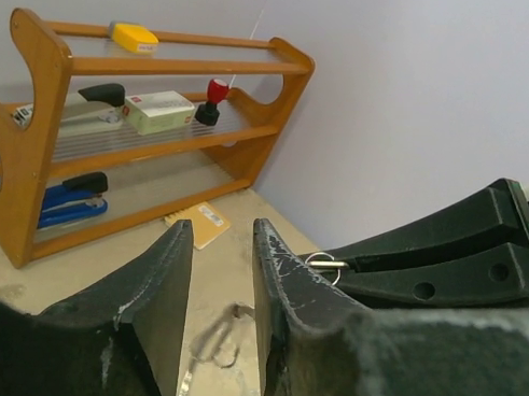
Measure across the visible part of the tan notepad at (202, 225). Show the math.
Actual span ~ 7.5 cm
Edges: (185, 210), (216, 238)
Span in pixels = sqrt((216 - 185)**2 + (238 - 210)**2) = 42 px
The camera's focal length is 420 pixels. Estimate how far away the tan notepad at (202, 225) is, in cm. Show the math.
Distance from the camera = focal length * actual span / span in pixels = 420 * 7.5 / 42 = 75.0 cm
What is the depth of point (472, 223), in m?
0.191
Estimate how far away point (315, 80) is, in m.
0.832
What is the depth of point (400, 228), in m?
0.214
